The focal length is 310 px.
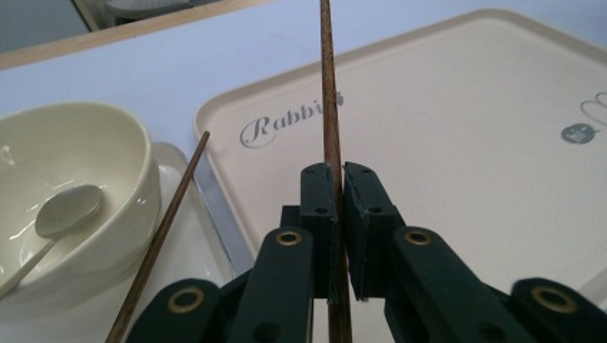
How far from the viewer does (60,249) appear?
0.621 ft

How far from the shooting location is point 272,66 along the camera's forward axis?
32.1cm

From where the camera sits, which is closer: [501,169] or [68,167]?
[68,167]

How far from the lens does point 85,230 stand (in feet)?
0.618

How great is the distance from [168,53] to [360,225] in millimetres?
345

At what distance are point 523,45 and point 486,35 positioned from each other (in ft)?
0.127

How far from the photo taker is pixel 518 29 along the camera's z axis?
0.349 m

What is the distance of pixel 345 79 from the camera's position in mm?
298

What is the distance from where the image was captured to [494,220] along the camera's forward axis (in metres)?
0.199

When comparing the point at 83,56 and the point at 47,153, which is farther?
the point at 83,56

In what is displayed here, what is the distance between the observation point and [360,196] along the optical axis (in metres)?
0.086

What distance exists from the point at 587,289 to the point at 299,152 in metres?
0.192

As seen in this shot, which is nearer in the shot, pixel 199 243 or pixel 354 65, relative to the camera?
pixel 199 243

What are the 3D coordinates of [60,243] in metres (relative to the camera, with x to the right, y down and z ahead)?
(-0.150, 0.044, 0.189)

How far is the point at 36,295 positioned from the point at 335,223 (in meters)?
0.123

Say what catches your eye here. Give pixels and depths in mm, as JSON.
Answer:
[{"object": "spoon", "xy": [60, 215], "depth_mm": 185}, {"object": "small dish", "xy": [208, 250], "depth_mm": 190}]

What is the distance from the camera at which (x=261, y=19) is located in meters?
0.388

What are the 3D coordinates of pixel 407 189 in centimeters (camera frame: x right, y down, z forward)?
(7.2, 1.2, 21.6)
